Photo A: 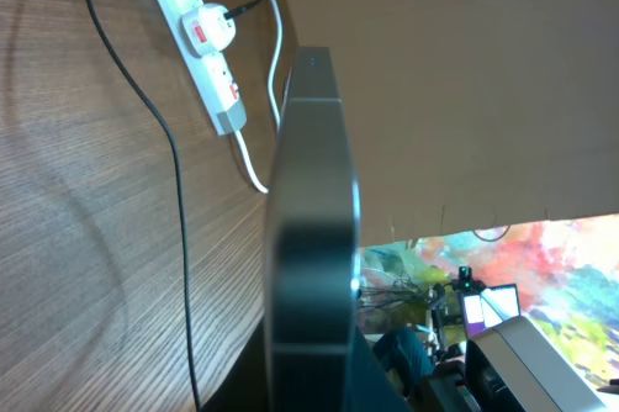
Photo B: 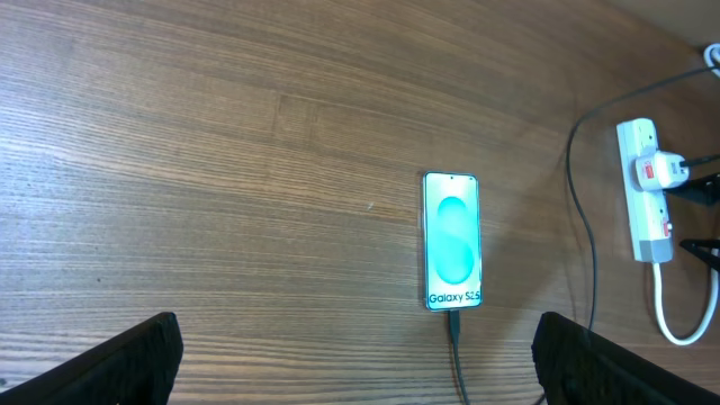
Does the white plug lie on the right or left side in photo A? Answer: left
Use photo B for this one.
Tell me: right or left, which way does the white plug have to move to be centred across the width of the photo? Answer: left
